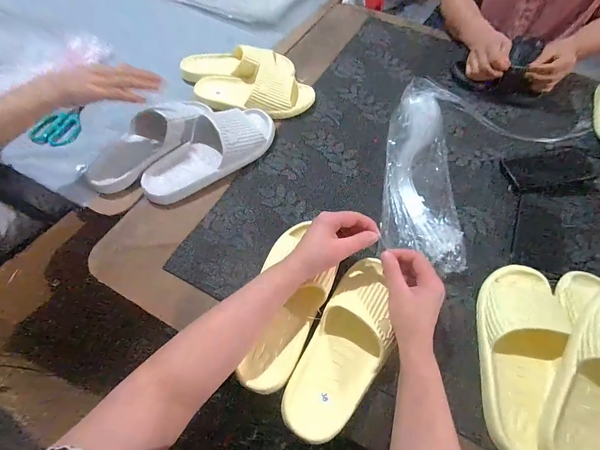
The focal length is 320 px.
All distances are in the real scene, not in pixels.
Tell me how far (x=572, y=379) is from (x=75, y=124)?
87.9 cm

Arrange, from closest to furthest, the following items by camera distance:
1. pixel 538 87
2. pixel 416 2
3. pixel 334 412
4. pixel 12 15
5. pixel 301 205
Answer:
pixel 334 412, pixel 301 205, pixel 538 87, pixel 12 15, pixel 416 2

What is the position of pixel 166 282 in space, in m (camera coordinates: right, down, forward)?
(-0.212, 0.091, 0.503)

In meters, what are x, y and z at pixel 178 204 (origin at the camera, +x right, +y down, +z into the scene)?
(-0.211, -0.035, 0.549)

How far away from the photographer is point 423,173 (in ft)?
1.958

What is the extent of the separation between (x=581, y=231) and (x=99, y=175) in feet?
2.855

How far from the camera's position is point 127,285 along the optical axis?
18.85 inches

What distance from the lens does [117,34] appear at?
3.577 feet

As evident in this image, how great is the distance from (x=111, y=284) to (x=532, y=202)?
2.420 feet

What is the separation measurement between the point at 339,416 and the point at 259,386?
4.13 inches

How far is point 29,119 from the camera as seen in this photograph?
19.13 inches

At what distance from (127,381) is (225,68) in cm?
63.4

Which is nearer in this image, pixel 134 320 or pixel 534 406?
pixel 534 406

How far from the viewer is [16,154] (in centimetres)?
57.5

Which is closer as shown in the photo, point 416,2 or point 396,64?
point 396,64

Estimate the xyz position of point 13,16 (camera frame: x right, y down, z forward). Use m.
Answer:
(-0.753, -0.548, 0.834)

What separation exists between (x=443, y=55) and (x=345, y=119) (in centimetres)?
36.3

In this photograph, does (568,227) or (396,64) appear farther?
(396,64)

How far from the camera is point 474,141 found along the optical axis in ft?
2.168

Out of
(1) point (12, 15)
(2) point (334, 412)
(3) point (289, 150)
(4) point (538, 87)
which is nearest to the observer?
(2) point (334, 412)

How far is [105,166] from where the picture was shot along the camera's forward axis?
57.2cm

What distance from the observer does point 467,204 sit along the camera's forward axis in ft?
1.882

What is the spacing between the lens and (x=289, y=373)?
1.349ft
